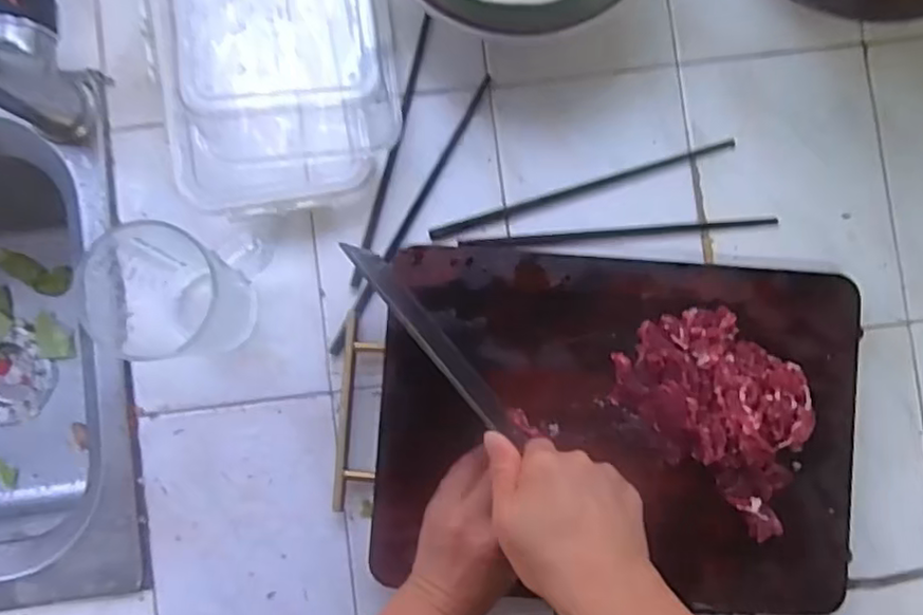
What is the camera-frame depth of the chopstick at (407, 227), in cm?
53.4
